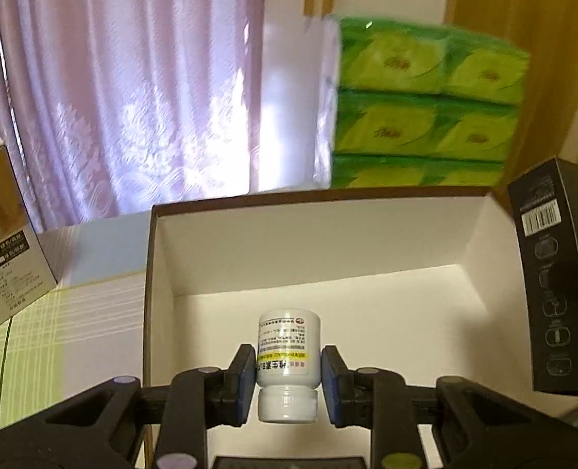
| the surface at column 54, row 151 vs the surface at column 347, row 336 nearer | surface at column 347, row 336 |
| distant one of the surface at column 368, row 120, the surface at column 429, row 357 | surface at column 368, row 120 |
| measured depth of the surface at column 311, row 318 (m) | 0.153 |
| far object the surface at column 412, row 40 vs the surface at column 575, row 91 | surface at column 575, row 91 |
